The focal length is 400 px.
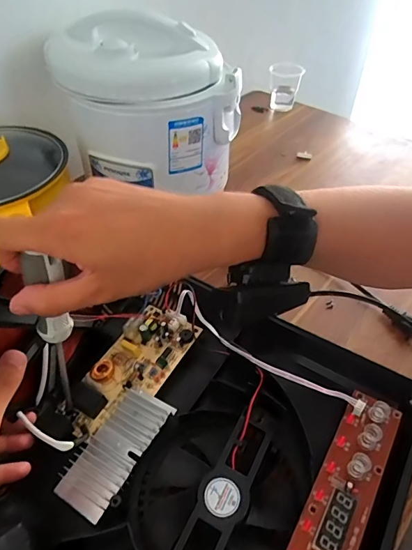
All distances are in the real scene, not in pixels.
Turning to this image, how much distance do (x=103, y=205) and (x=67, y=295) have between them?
0.188 feet

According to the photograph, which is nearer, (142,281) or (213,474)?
(142,281)

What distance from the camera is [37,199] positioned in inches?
16.39

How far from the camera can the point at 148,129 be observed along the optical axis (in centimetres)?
44.8

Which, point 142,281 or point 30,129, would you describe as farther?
point 30,129

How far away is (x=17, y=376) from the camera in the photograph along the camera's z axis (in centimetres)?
27.8

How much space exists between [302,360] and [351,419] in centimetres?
7.4

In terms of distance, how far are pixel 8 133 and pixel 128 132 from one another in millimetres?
165

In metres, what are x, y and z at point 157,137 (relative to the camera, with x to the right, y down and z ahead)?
(-0.056, -0.156, 0.455)

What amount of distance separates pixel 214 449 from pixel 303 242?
0.193 meters

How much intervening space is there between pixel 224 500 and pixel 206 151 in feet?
1.244

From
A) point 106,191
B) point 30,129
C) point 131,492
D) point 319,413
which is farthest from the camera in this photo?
point 30,129

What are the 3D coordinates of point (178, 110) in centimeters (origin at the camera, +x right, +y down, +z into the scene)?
(-3.0, -18.3, 44.4)

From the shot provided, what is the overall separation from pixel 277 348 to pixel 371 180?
1.398ft

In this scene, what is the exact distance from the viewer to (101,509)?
28.8cm

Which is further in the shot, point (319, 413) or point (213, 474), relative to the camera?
point (319, 413)

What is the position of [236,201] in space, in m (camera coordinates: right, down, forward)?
(0.019, -0.046, 0.250)

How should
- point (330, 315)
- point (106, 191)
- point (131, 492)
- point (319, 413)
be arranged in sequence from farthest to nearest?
1. point (330, 315)
2. point (319, 413)
3. point (131, 492)
4. point (106, 191)

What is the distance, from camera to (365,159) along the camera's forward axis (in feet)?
2.335

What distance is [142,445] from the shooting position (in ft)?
1.040

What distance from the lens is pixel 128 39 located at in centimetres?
49.2

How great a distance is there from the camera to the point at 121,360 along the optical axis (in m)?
0.386

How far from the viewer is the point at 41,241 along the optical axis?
0.711ft
